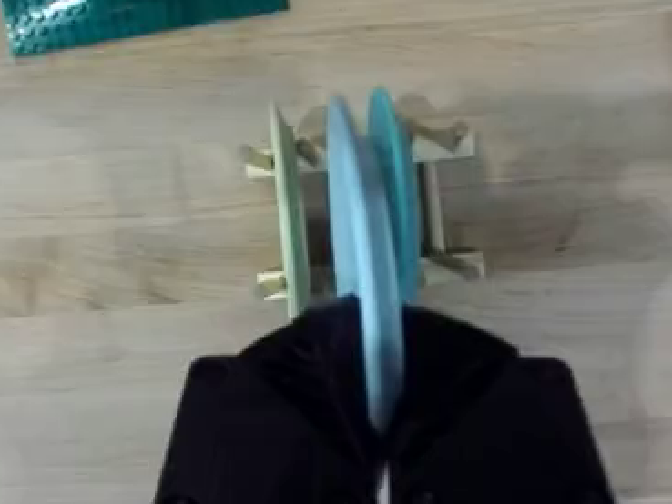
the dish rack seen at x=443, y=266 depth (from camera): 0.37 m
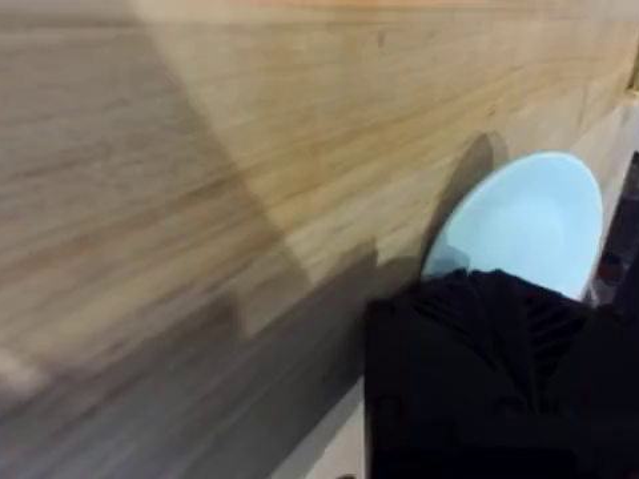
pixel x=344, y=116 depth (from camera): 0.12 m
